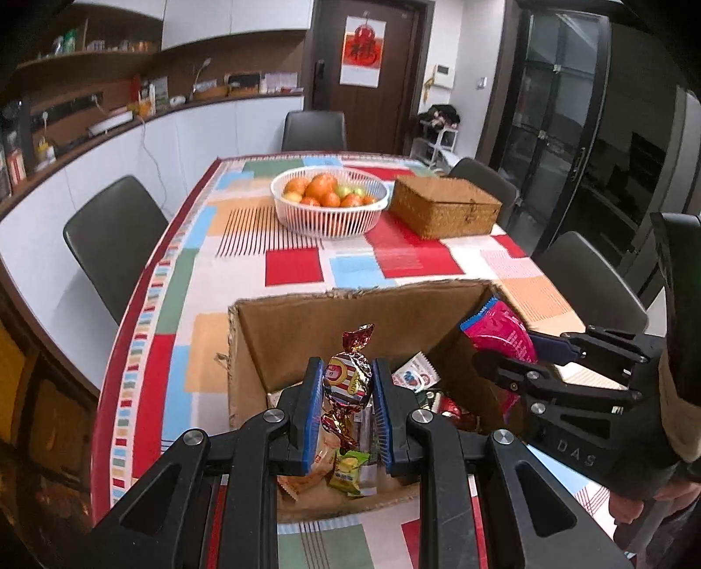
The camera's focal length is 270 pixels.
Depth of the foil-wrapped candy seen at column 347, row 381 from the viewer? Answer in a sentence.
From the viewpoint of this photo, the foil-wrapped candy seen at column 347, row 381 is 4.4 in away.
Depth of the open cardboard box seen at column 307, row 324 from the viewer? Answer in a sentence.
From the viewpoint of this photo, the open cardboard box seen at column 307, row 324 is 8.4 in away.
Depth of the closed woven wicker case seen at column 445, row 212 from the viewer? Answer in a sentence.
From the viewpoint of this photo, the closed woven wicker case seen at column 445, row 212 is 20.6 in away.
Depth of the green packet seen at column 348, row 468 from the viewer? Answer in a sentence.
From the viewpoint of this photo, the green packet seen at column 348, row 468 is 8.2 in away.
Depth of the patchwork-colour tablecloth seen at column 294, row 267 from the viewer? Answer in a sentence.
From the viewpoint of this photo, the patchwork-colour tablecloth seen at column 294, row 267 is 17.8 in away.
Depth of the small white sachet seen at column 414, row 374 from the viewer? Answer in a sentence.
From the viewpoint of this photo, the small white sachet seen at column 414, row 374 is 10.9 in away.
